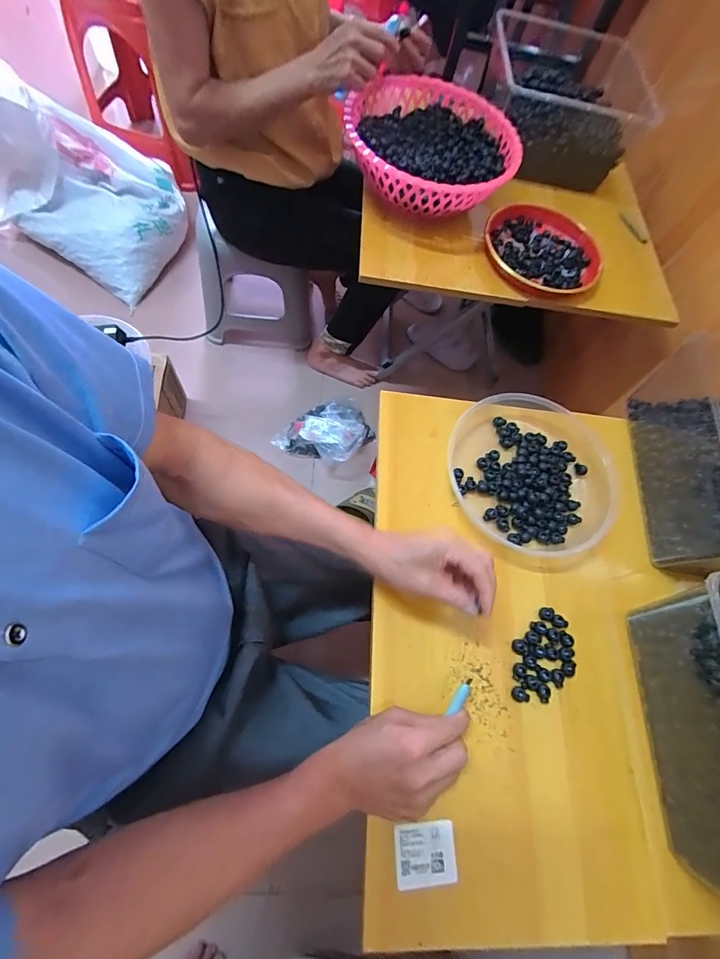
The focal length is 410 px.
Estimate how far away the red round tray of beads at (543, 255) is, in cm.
74.8
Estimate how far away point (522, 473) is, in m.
0.535
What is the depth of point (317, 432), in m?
1.028
